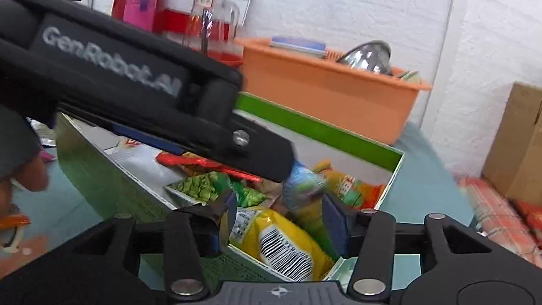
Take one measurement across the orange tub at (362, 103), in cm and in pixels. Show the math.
Physical size ≈ 27.4 cm
Edge pixels: (243, 56), (409, 114)
Apparent size = √((409 - 243)² + (114 - 56)²) = 176 px
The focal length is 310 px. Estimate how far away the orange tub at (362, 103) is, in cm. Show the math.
Distance from the camera = focal length × physical size / apparent size = 310 × 27.4 / 176 = 48.3 cm
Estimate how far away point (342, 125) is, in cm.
46.2
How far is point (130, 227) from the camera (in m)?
0.078
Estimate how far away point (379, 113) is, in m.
0.443
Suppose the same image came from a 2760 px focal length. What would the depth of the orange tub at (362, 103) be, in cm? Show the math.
Distance from the camera = focal length × physical size / apparent size = 2760 × 27.4 / 176 = 429.7 cm
